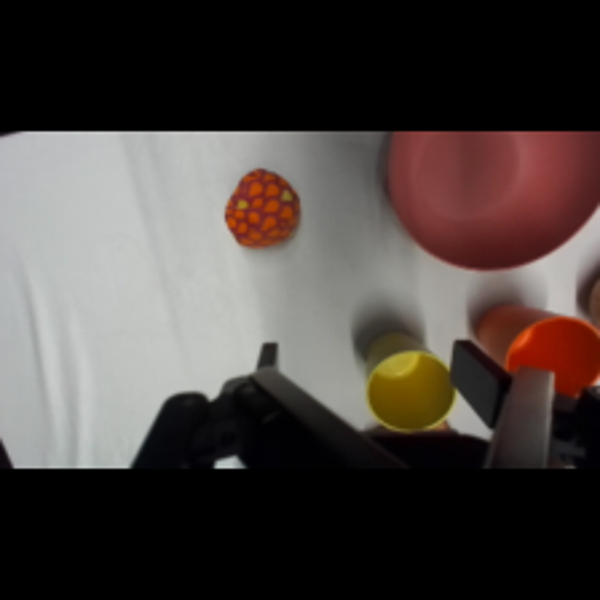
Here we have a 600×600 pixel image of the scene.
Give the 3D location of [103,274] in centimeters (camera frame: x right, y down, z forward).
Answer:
(-22.2, -3.3, 36.2)

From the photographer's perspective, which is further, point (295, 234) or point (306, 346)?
point (306, 346)

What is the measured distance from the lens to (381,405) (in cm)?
31.4

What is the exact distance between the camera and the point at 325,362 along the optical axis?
1.212 feet

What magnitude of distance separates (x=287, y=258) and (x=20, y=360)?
353mm

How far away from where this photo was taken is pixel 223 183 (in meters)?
0.330

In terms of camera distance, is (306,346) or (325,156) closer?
(325,156)

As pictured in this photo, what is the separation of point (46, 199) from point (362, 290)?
0.353m

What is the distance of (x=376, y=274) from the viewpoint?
34.2cm

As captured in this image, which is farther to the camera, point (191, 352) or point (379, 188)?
point (191, 352)

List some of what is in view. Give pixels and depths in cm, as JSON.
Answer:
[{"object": "red ball", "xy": [261, 207], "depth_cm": 28.6}, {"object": "yellow cup", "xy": [411, 384], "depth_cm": 34.3}, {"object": "orange cup", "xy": [555, 352], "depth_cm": 31.3}]

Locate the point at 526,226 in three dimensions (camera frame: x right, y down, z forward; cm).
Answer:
(20.6, -7.1, 29.6)

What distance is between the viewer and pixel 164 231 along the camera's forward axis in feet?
1.137

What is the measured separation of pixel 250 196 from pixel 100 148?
0.584 ft

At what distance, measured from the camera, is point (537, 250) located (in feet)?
0.895

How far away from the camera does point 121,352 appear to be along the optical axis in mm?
384

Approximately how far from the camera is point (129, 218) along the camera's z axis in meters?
0.345

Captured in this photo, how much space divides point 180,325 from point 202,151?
0.188 meters
